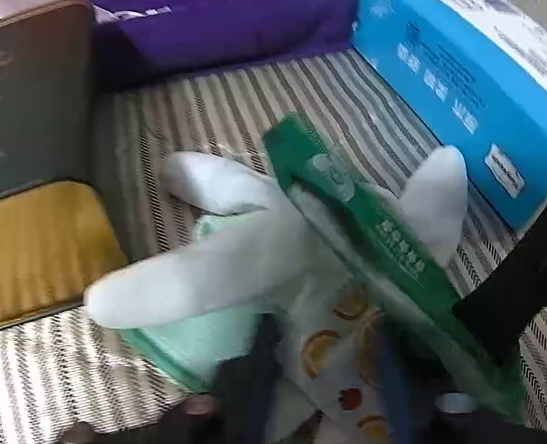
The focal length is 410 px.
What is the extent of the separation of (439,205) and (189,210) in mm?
101

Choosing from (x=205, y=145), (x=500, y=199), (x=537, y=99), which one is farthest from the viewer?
(x=205, y=145)

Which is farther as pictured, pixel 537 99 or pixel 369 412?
pixel 537 99

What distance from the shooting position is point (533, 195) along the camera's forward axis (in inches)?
5.53

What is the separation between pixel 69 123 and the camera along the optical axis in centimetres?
10.3

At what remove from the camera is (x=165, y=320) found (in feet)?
0.381

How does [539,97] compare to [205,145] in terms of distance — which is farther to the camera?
[205,145]

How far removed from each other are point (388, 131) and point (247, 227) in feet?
0.349

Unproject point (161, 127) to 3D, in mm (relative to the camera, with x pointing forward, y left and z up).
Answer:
(190, 55, 45)

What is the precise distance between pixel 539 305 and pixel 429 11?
0.464 feet

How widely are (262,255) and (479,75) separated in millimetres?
116

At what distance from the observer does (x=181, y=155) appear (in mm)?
159

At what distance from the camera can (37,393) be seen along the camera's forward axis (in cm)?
11.6

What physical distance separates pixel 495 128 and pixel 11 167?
0.172 meters

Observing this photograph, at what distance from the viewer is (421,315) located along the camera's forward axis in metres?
0.121

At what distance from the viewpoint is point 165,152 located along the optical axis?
0.594 feet

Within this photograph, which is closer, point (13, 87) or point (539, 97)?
point (13, 87)

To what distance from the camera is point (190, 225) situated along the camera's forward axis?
0.159 metres

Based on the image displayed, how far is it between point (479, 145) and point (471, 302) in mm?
79

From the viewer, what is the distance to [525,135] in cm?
13.4

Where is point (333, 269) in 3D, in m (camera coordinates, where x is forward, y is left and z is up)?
(0.127, -0.019, -0.015)

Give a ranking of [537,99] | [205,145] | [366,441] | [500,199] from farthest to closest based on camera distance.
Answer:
[205,145]
[500,199]
[537,99]
[366,441]

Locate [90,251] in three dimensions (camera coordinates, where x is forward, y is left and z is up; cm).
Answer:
(11.6, 5.6, -0.9)
